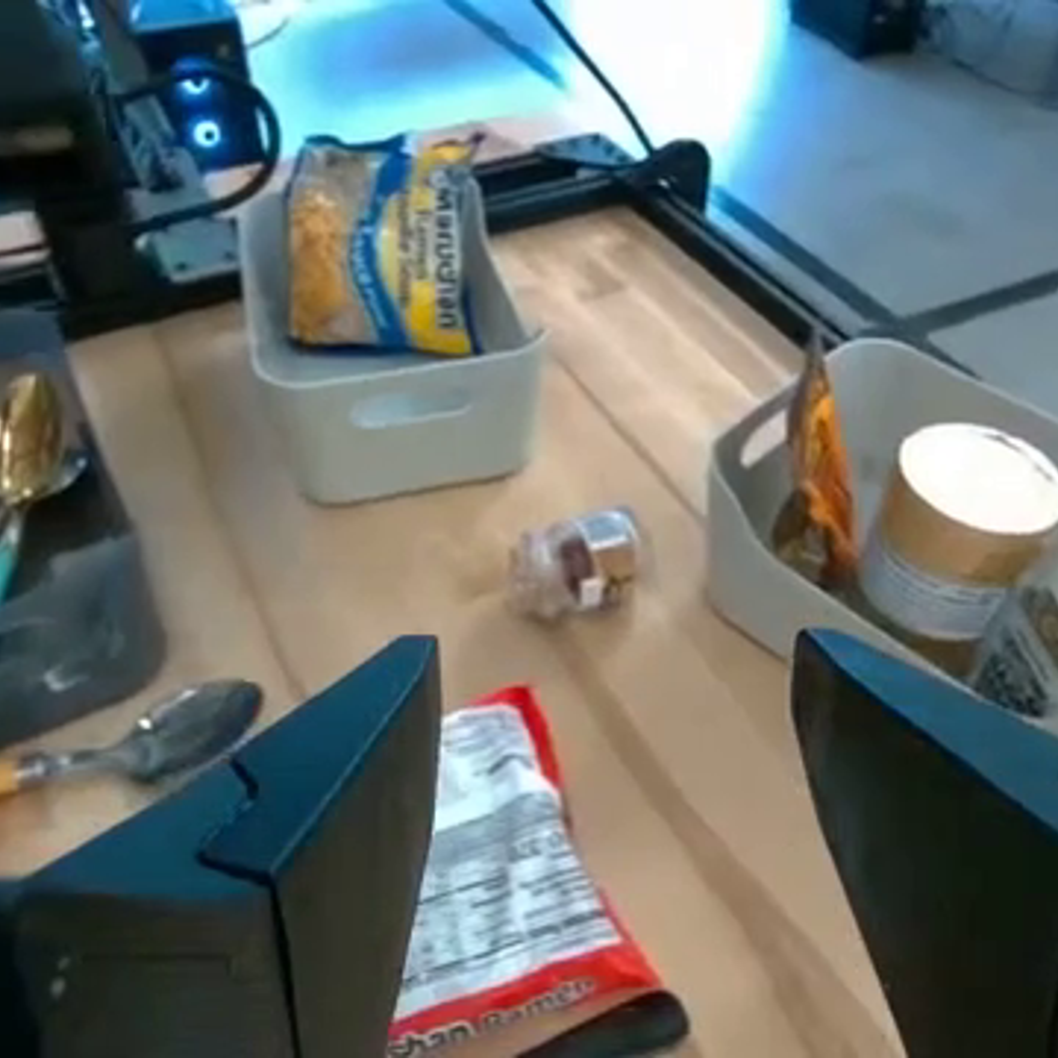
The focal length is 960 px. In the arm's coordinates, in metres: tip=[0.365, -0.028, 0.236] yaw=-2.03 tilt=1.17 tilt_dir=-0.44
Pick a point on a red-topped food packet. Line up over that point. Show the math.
Red-topped food packet: pixel (530, 974)
Spot straight below the gripper: below the picture
Error right in the picture ≈ -0.026 m
Error up in the picture ≈ 0.053 m
Picture right, in the arm's axes = (cos(yaw), sin(yaw)) = (cos(-2.03), sin(-2.03)) = (-0.443, -0.896)
Picture up, in the arm's axes = (-sin(yaw), cos(yaw)) = (0.896, -0.443)
Move = error right × picture right + error up × picture up = -0.026 × (-0.443, -0.896) + 0.053 × (0.896, -0.443) = (0.059, 0.000) m
Target = tip + move = (0.365, -0.028) + (0.059, 0.000) = (0.424, -0.028) m
Length of the move = √(0.059² + 0.000²) = 0.059 m
Lined up to begin with (within 0.02 m)? 0.059 ≥ 0.02, so no
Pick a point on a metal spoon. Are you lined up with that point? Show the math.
Metal spoon: pixel (189, 730)
Spot straight below the gripper: below the picture
Error right in the picture ≈ -0.160 m
Error up in the picture ≈ 0.148 m
Picture right, in the arm's axes = (cos(yaw), sin(yaw)) = (cos(-2.03), sin(-2.03)) = (-0.443, -0.896)
Picture up, in the arm's axes = (-sin(yaw), cos(yaw)) = (0.896, -0.443)
Move = error right × picture right + error up × picture up = -0.160 × (-0.443, -0.896) + 0.148 × (0.896, -0.443) = (0.203, 0.078) m
Target = tip + move = (0.365, -0.028) + (0.203, 0.078) = (0.568, 0.050) m
Length of the move = √(0.203² + 0.078²) = 0.217 m
Lined up (within 0.02 m)? 0.217 ≥ 0.02, so no
